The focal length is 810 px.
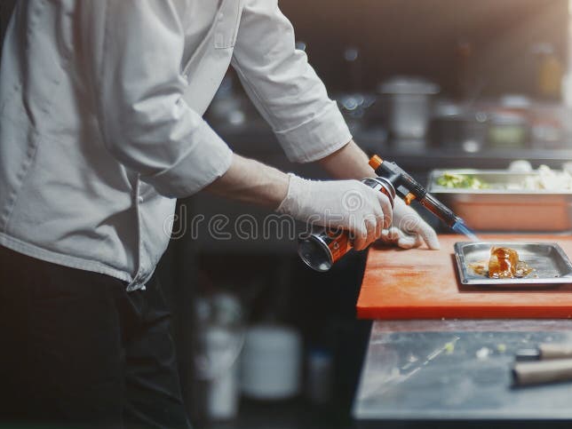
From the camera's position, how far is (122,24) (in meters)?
1.14

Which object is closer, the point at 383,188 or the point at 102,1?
the point at 102,1

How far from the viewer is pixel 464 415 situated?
0.90 meters

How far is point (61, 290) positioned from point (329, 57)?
235 centimetres

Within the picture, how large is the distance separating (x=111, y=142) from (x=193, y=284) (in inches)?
64.4

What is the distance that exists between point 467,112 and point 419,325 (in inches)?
82.9

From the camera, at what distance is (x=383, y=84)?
3399 millimetres

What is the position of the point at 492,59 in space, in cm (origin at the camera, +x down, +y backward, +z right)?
(-66, -344, 88)

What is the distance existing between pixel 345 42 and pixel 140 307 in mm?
2189

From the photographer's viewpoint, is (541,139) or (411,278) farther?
(541,139)

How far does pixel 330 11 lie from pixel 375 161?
202cm

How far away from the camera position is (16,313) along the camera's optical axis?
128 cm

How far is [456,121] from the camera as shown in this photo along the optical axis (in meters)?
2.93

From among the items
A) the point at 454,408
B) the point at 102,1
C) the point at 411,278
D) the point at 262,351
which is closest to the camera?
the point at 454,408

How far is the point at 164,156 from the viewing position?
1203 millimetres

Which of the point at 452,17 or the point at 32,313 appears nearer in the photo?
the point at 32,313

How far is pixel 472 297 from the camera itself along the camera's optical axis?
49.9 inches

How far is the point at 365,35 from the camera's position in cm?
342

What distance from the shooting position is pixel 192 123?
1.22 m

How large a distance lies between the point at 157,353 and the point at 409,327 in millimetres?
573

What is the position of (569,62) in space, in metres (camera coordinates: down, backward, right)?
(-0.65, -3.46, 1.22)

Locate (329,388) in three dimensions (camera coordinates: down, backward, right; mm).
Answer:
(643, -2998, 159)

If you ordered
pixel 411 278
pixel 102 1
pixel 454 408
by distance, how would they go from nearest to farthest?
pixel 454 408 < pixel 102 1 < pixel 411 278
